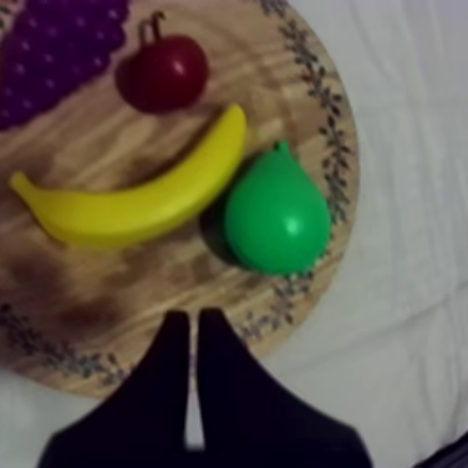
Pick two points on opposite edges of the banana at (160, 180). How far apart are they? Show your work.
Actual span ~ 13.4 cm
Opposite edges: (38, 220), (242, 155)
Span in pixels = sqrt((242 - 38)**2 + (220 - 155)**2) = 214 px
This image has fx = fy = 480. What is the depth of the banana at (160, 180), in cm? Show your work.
Distance = focal length * actual span / span in pixels = 480 * 13.4 / 214 = 30.1 cm
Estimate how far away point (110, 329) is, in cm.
31.2
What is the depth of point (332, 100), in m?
0.350
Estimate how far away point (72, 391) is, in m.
0.299
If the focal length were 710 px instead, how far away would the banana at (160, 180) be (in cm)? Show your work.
Distance = focal length * actual span / span in pixels = 710 * 13.4 / 214 = 44.5 cm
